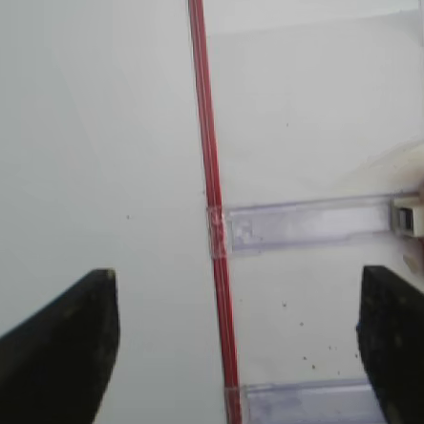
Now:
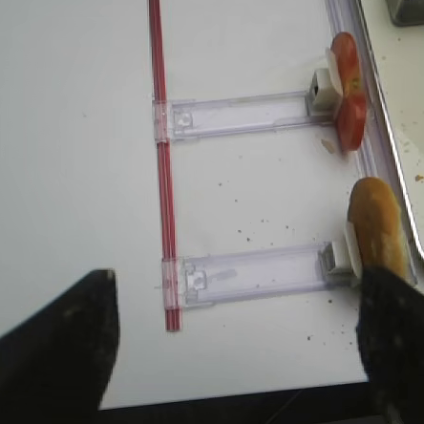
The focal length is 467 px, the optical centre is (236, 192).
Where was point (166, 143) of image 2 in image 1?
[223, 258]
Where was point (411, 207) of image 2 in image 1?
out of view
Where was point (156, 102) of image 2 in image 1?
[209, 208]
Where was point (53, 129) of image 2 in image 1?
[96, 234]
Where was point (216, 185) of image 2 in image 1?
[280, 307]
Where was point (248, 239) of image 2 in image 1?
[314, 366]
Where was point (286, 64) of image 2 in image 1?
[369, 154]
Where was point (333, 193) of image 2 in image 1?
hidden
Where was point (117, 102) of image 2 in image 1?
[165, 202]
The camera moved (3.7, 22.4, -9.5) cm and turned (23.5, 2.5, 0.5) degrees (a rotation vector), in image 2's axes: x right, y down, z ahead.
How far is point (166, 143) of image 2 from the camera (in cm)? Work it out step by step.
In image 1: (223, 258)
Lens distortion: small
Corrected for the turn = (223, 258) rotated by (-23.5, -2.5, -0.5) degrees = (200, 479)
Shift in y = 479 - 143 = 336 px
Pixels from centre = 479 - 192 = 287 px
Depth = (focal length · move down - pixels from centre · move ahead) / shift = (467 · 22.4 - 287 · (-9.5)) / 336 = (10460.8 - (-2726.5)) / 336 = 13187.3 / 336 = 39.2 cm
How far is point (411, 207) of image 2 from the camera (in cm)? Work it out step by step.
In image 1: out of view, so can't triangulate
Estimated depth ≈ 36.3 cm
